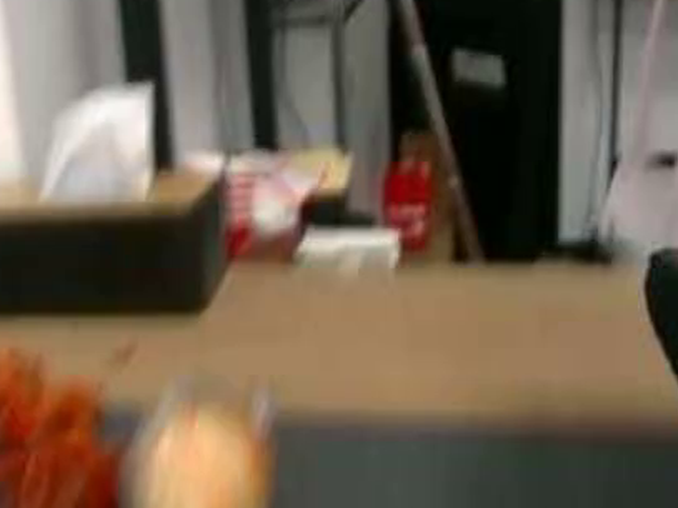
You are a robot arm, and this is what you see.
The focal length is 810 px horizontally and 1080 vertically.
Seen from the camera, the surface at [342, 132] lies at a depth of 73 inches.
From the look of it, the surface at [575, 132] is 107 inches from the camera.
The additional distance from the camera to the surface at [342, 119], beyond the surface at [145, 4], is 38 inches.
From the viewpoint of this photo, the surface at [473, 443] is 20 inches away.
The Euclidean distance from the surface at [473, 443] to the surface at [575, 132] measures 92 inches.
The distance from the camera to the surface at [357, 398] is 23 inches.
